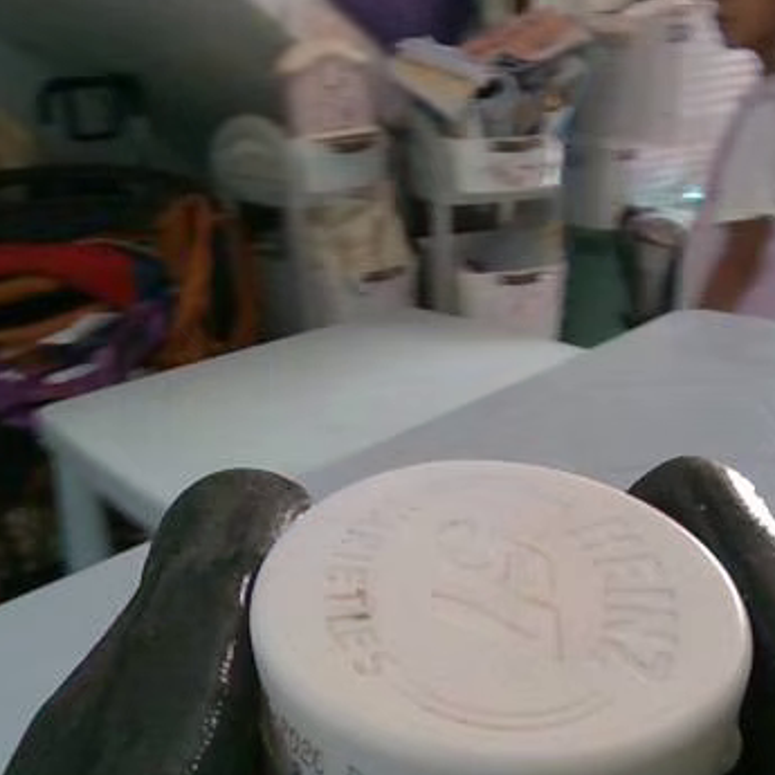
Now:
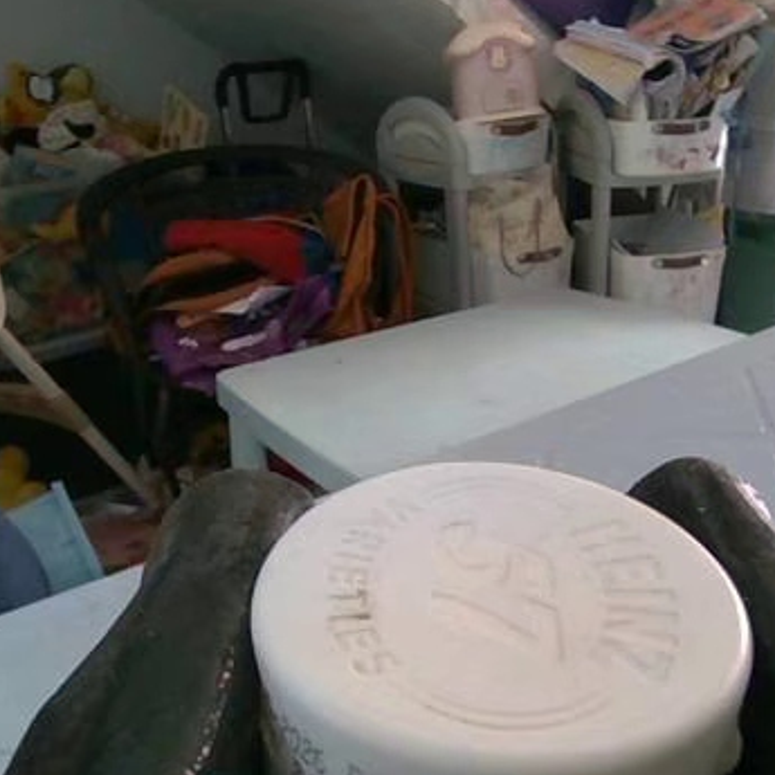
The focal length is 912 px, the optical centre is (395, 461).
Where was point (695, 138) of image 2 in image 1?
[529, 155]
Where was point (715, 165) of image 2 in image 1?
[551, 182]
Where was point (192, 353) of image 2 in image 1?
[15, 387]
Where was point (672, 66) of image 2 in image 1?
[504, 84]
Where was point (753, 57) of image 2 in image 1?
[581, 76]
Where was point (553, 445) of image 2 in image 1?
hidden
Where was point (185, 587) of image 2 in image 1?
on the gripper
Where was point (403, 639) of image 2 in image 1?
moved
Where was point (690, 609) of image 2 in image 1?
on the gripper
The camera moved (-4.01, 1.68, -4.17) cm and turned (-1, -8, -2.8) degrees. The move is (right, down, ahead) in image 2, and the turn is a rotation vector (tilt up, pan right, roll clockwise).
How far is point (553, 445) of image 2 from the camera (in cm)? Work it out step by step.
In image 1: hidden, so can't triangulate
Depth ≈ 43.5 cm
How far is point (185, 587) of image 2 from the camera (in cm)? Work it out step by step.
In image 1: it moves with the camera, so can't triangulate
Depth ≈ 6.9 cm
